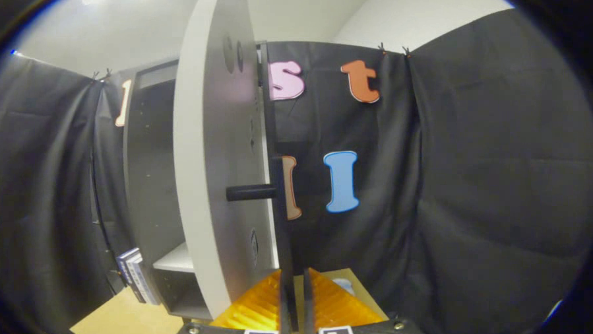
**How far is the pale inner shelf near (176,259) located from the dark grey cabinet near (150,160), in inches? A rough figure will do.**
about 13 inches

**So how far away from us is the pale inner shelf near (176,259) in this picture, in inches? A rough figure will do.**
about 19 inches

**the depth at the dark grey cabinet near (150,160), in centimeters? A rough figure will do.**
about 54 centimeters

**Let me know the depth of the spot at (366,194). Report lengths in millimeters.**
about 993 millimeters

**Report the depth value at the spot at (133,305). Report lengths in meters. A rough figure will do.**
about 0.54 meters

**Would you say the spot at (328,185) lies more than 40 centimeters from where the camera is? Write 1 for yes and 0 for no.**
1

